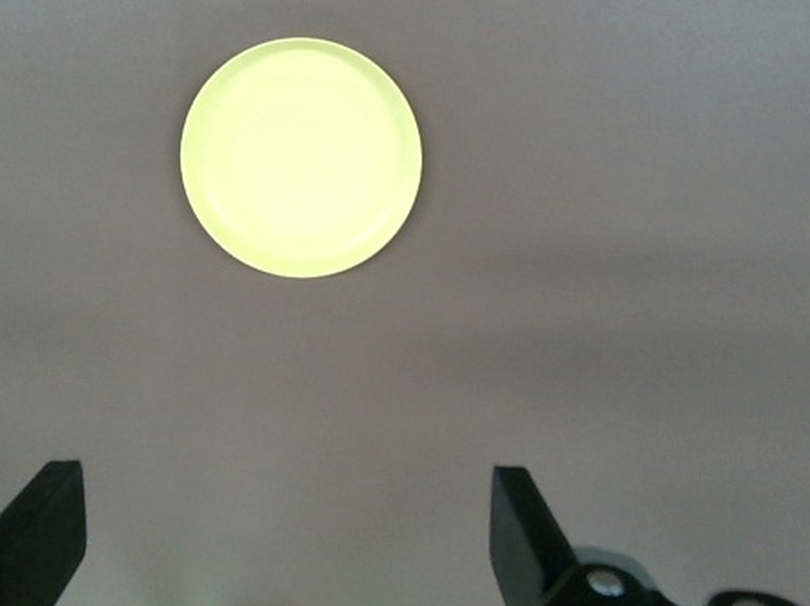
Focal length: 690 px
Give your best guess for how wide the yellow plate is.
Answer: I'd estimate 18.7 centimetres.
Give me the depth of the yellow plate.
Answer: Approximately 54.7 centimetres.
